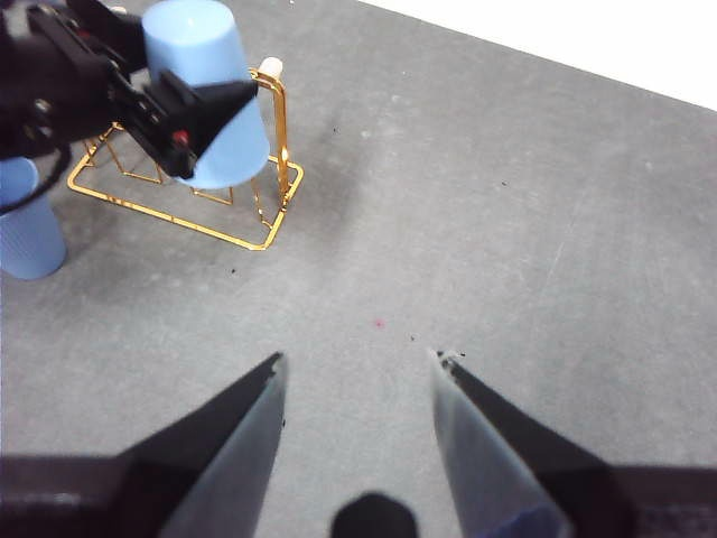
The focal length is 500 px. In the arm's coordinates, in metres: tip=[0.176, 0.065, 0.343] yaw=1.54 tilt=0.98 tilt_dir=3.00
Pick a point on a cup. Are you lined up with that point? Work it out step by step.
Cup: at (193, 39)
Going straight down, the gripper lands at: (299, 531)
Gap right in the picture ≈ -0.097 m
Gap up in the picture ≈ 0.235 m
Picture right, in the arm's axes = (cos(yaw), sin(yaw)) = (cos(1.54), sin(1.54)) = (0.031, 1.000)
Picture up, in the arm's axes = (-sin(yaw), cos(yaw)) = (-1.000, 0.031)
Move = gap right * picture right + gap up * picture up = -0.097 * (0.031, 1.000) + 0.235 * (-1.000, 0.031) = (-0.238, -0.090) m
Target = tip + move = (0.176, 0.065) + (-0.238, -0.090) = (-0.062, -0.025) m
Distance to move = sqrt((-0.238)^2 + (-0.090)^2) = 0.254 m
Lined up (within 0.02 m)? 0.254 >= 0.02, so no
